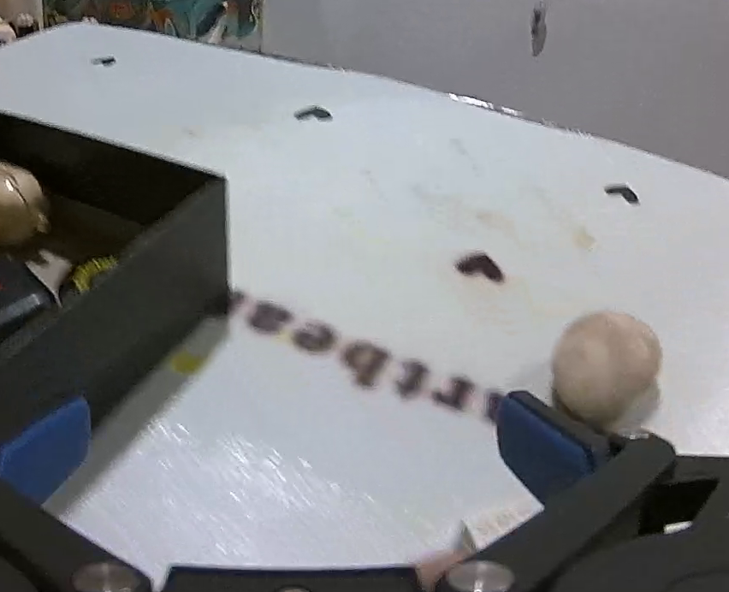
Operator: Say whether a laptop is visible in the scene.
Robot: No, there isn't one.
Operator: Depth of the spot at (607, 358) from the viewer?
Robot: approximately 10.6 inches
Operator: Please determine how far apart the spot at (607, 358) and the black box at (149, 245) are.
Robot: approximately 7.9 inches
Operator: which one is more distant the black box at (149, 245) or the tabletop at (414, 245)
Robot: the tabletop
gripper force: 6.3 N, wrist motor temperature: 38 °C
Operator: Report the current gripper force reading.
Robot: 6.3 N
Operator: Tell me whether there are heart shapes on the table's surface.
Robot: Yes, several dark heart shapes are on the table's surface.
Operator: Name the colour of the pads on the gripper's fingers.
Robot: The pads on the gripper's fingers are blue.
